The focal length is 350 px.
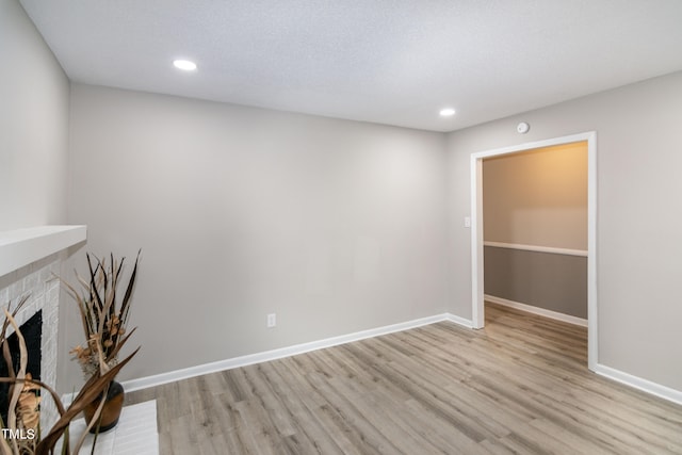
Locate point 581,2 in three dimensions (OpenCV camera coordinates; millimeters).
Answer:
(1149, -1075, 1689)

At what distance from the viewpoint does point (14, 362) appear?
1.61 m

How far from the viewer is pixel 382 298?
405cm

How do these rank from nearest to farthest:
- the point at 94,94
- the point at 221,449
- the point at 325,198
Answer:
the point at 221,449 < the point at 94,94 < the point at 325,198

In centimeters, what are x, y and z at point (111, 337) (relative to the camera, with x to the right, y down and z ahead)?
(-149, 71, 229)

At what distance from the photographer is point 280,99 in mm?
3062

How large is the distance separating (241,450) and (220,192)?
6.48 feet

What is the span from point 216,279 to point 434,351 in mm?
2211

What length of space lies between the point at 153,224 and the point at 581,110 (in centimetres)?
376

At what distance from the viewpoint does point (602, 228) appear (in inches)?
117

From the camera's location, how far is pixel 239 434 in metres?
2.24

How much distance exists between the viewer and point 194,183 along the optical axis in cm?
300

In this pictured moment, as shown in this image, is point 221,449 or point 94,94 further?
point 94,94

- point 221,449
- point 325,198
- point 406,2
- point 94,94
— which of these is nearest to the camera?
point 406,2

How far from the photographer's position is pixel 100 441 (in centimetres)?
210

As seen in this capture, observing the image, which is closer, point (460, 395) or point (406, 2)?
point (406, 2)

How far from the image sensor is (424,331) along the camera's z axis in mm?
4105

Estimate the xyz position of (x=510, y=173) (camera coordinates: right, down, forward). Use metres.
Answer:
(2.45, -0.78, 5.10)

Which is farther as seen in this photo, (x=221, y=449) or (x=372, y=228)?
(x=372, y=228)

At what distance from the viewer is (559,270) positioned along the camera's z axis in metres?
4.51

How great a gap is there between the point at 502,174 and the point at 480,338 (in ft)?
8.39

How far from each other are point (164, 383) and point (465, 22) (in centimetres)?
331

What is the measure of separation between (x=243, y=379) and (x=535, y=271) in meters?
3.97
